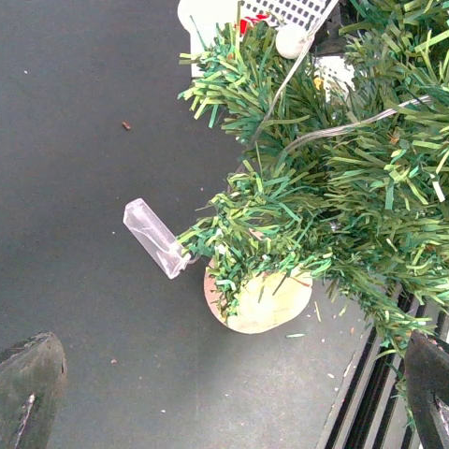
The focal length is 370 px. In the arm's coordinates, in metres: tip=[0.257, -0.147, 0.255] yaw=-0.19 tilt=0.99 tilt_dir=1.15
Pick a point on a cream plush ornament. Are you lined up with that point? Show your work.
Cream plush ornament: at (291, 37)
Going straight down, the gripper lands at: (138, 403)
Gap right in the picture ≈ 0.026 m
Gap up in the picture ≈ 0.149 m
Picture right, in the arm's axes = (cos(yaw), sin(yaw)) = (cos(-0.19), sin(-0.19)) = (0.982, -0.189)
Picture up, in the arm's axes = (-sin(yaw), cos(yaw)) = (0.189, 0.982)
Move = gap right × picture right + gap up × picture up = 0.026 × (0.982, -0.189) + 0.149 × (0.189, 0.982) = (0.054, 0.141) m
Goal = tip + move = (0.257, -0.147) + (0.054, 0.141) = (0.311, -0.006) m
Length of the move = √(0.054² + 0.141²) = 0.151 m
Lined up (within 0.02 m)? 0.151 ≥ 0.02, so no
